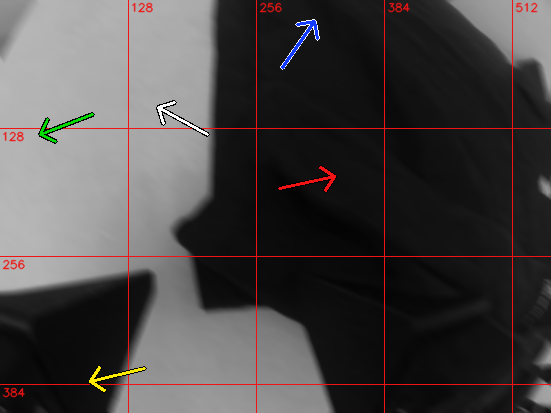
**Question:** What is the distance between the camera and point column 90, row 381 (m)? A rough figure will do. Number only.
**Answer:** 0.05

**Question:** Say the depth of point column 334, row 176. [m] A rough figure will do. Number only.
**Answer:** 0.14

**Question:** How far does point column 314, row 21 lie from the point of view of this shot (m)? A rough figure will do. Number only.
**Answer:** 0.15

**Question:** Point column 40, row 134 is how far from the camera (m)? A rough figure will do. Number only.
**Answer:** 0.12

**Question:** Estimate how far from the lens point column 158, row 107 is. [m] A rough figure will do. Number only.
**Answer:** 0.13

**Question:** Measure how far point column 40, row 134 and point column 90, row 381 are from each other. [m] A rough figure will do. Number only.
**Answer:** 0.16

